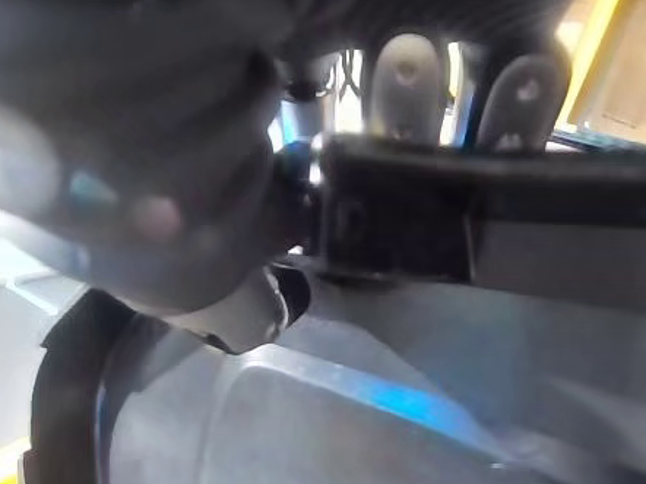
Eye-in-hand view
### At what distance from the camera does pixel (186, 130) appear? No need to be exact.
The picture puts pixel (186, 130) at a depth of 66 millimeters.

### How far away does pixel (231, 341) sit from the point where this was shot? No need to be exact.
Pixel (231, 341) lies at roughly 110 millimeters from the camera.

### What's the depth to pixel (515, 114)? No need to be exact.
From the lens, pixel (515, 114) is about 90 millimeters away.

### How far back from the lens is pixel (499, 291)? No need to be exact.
The distance from the camera to pixel (499, 291) is 116 millimeters.

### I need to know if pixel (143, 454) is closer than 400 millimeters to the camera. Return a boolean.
true

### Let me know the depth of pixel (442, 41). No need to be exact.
In camera coordinates, pixel (442, 41) has a depth of 75 millimeters.

